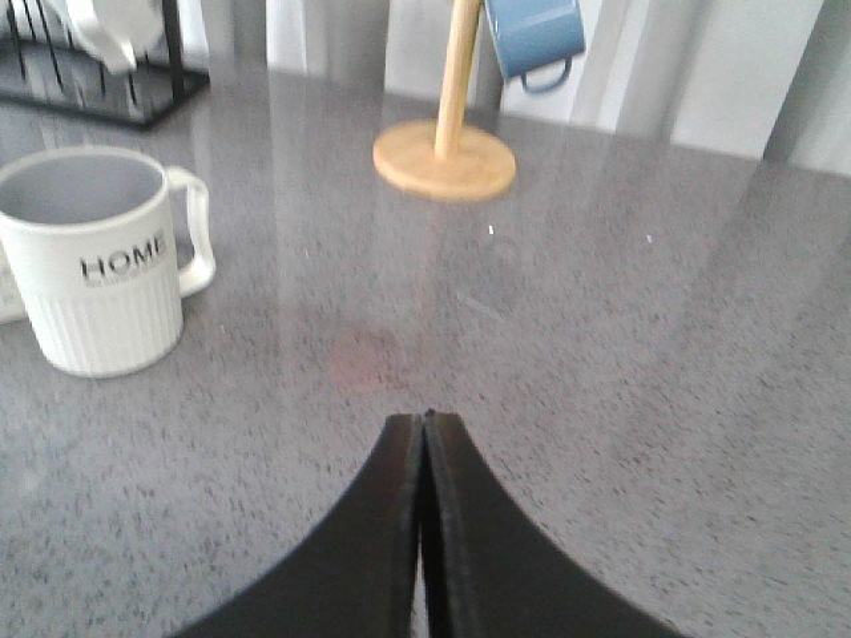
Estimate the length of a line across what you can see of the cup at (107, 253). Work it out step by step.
True size ≈ 12.4 cm
Opposite edges: (97, 146), (120, 373)
Size in the image = √((120 − 97)² + (373 − 146)²) = 228 px
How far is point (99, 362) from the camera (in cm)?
34.9
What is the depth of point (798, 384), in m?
0.418
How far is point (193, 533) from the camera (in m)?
0.293
